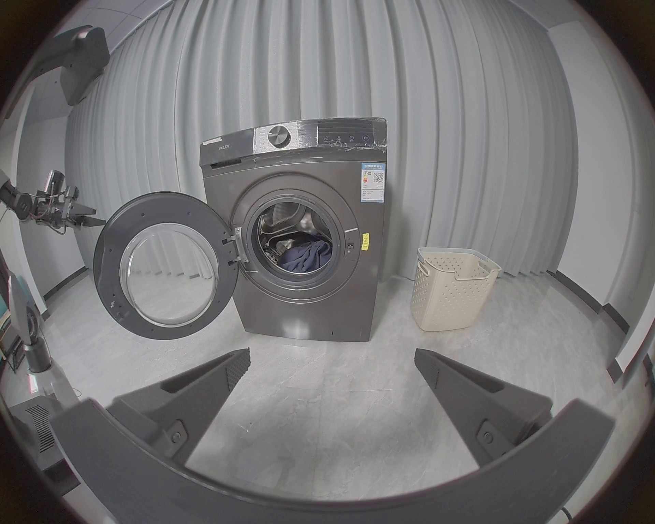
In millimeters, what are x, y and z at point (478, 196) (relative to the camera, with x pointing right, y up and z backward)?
(980, 425, -902)

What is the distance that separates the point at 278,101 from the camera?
29.89 inches

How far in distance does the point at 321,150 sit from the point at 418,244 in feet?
3.04

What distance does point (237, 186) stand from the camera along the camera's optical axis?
19.41 inches

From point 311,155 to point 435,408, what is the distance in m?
0.90

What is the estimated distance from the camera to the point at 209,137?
33.57 inches

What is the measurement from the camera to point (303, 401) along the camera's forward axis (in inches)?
20.31

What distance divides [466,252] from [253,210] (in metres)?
1.05

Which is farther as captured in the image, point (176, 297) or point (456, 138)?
point (176, 297)

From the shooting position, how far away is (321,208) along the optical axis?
0.51m

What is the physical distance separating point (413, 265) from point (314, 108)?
3.821ft

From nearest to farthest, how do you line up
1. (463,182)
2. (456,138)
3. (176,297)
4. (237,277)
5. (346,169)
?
(346,169) → (237,277) → (456,138) → (463,182) → (176,297)

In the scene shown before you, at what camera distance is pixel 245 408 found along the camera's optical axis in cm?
47.0

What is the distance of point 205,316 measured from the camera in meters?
0.52

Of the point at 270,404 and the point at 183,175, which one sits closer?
the point at 270,404

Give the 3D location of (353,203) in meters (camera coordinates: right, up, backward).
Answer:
(0.073, 0.166, -0.491)

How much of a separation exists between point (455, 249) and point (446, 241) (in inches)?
9.74

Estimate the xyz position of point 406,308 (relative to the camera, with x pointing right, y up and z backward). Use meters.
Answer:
(0.450, -0.273, -0.947)

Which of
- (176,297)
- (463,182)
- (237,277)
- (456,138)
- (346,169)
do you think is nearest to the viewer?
(346,169)

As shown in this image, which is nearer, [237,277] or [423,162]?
[237,277]

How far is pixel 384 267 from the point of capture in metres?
1.14

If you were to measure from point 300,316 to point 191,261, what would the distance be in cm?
119.4

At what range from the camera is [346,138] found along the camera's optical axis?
0.41 metres
